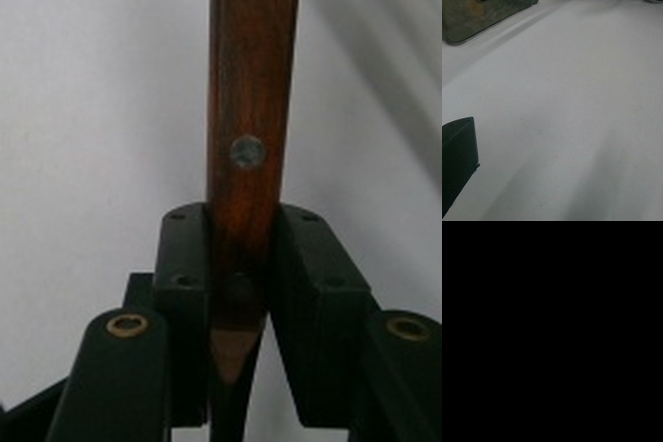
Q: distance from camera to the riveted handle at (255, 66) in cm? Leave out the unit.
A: 8.2
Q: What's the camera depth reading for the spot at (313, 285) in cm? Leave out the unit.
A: 7.3
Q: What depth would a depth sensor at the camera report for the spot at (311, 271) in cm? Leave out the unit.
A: 7.6
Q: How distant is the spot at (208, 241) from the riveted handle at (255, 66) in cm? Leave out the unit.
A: 3.1
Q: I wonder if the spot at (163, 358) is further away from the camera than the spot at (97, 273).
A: No.
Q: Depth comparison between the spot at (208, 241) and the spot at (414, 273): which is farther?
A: spot at (414, 273)
